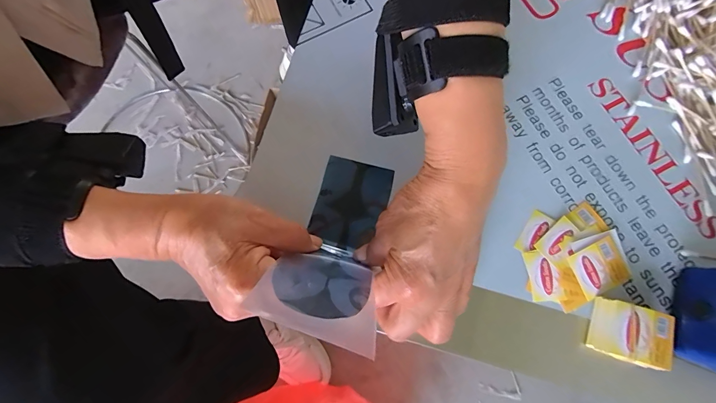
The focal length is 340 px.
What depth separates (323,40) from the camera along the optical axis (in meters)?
0.34

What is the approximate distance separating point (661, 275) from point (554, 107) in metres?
0.17

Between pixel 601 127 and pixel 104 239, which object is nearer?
pixel 104 239

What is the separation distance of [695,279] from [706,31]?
0.23 m

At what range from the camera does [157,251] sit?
22.8cm

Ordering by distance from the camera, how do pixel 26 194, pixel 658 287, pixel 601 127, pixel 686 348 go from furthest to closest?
pixel 601 127 → pixel 658 287 → pixel 686 348 → pixel 26 194

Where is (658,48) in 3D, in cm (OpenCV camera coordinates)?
(27.4, -14.0, 31.2)

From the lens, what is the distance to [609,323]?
0.26 metres

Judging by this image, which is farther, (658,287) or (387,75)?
(658,287)

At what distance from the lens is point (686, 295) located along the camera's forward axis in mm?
265

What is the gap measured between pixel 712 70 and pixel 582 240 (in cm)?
18.9

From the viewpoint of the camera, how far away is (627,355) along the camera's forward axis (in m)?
0.25

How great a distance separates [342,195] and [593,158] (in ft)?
0.75

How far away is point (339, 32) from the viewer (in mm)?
337

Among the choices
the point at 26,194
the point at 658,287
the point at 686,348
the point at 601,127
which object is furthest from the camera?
the point at 601,127

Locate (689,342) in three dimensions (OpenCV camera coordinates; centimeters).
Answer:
(24.2, 10.3, 25.0)

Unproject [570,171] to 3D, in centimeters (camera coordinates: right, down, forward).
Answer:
(18.9, -2.7, 30.5)

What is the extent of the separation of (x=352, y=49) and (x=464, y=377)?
66.0 centimetres

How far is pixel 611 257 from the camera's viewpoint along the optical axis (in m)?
0.28

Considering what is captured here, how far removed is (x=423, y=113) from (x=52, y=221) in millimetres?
228

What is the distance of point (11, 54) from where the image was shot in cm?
24.0

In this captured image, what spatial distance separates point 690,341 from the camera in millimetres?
250
